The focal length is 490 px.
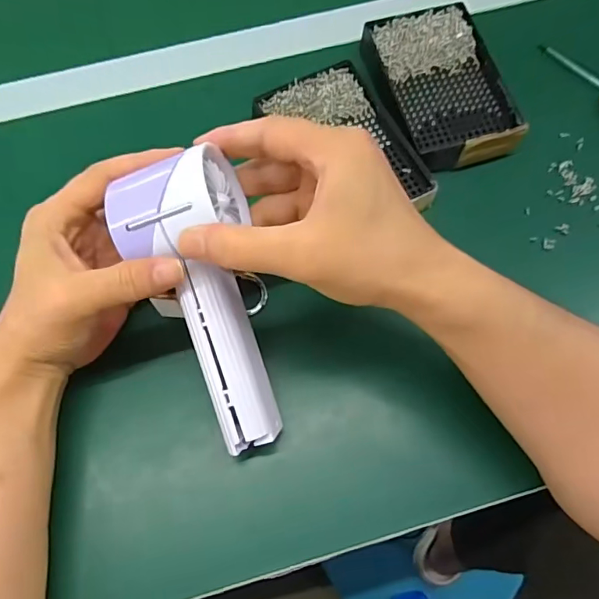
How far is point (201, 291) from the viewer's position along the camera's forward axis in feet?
0.888

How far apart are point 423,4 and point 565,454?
1.247 ft

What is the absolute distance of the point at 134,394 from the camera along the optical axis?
1.078ft

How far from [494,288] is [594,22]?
1.170 feet

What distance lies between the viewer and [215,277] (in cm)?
27.3

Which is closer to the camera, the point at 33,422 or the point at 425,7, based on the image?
the point at 33,422

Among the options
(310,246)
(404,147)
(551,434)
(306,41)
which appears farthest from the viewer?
(306,41)

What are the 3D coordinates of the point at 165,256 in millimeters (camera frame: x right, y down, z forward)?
(-73, -21, 262)

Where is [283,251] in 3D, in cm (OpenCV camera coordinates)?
(-0.9, -2.1, 23.7)

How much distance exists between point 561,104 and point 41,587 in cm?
53.0

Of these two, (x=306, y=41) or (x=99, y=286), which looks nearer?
(x=99, y=286)

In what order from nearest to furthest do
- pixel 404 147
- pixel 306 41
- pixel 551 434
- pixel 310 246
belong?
1. pixel 310 246
2. pixel 551 434
3. pixel 404 147
4. pixel 306 41

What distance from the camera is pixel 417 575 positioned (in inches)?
37.00

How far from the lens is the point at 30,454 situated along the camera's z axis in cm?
26.9

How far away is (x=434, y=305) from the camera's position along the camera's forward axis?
254mm

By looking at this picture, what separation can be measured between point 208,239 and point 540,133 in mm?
322

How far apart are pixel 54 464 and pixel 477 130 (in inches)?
15.67

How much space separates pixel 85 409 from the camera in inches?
12.45

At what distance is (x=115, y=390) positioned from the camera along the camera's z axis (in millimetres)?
327

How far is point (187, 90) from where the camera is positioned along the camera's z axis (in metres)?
0.450

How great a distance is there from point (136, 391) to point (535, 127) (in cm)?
38.3

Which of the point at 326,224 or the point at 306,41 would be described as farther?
the point at 306,41

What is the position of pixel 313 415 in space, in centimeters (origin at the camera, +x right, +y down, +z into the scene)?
(0.9, 8.1, 32.6)
